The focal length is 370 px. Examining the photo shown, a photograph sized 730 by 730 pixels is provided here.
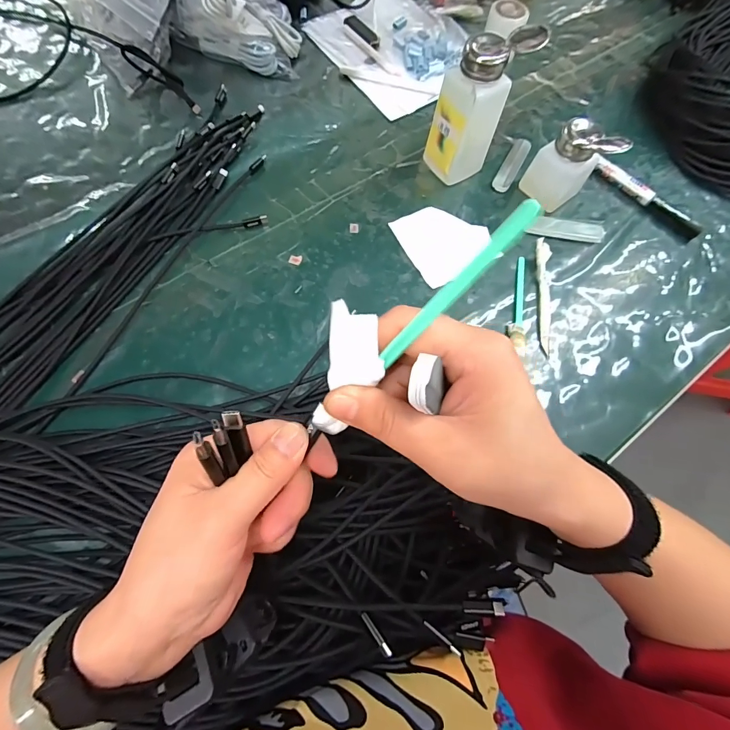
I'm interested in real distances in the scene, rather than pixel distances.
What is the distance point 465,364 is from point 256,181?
38.9cm

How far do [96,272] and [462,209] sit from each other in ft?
1.273

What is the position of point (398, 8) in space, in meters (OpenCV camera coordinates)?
(0.047, -0.503, 0.522)

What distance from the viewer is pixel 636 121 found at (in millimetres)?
494

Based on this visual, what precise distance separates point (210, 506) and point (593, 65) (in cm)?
71.2

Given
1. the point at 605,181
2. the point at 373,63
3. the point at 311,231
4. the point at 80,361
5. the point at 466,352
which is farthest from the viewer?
the point at 373,63

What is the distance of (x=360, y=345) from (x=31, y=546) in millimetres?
320

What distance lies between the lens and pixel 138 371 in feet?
1.105

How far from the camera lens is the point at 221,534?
14.9cm

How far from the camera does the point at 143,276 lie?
36.9 centimetres

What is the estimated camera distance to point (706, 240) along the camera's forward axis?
420 millimetres

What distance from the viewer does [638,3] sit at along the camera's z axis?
0.596m

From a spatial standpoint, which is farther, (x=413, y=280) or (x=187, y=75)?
(x=187, y=75)

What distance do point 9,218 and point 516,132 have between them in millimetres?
589

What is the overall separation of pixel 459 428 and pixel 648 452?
154.2cm

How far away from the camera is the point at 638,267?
40.9 cm

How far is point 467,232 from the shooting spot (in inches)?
15.92

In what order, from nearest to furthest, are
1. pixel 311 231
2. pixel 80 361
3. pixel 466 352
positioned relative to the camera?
pixel 466 352 < pixel 80 361 < pixel 311 231

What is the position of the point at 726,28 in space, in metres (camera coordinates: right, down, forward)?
(0.488, -0.455, 0.501)

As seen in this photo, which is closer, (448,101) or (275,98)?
(448,101)

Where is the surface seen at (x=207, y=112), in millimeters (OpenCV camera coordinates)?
(-195, -312, 457)

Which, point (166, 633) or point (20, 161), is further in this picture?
point (20, 161)

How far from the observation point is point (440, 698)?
0.200 meters
